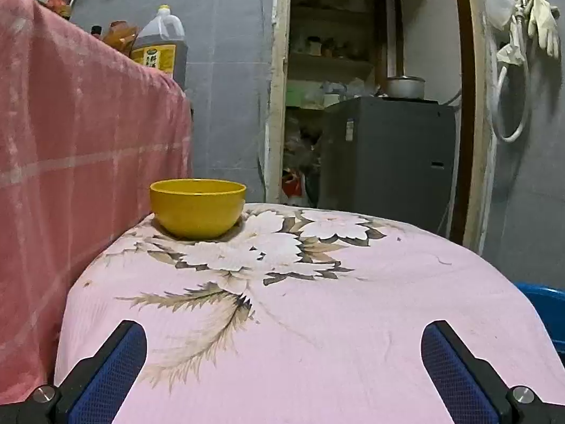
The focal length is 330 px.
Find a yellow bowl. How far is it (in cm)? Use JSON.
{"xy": [197, 215], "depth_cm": 40.5}
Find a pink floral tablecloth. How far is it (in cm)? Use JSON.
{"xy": [332, 378], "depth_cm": 17.5}
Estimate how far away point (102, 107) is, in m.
0.300
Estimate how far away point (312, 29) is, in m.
1.947
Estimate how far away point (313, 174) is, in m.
1.872
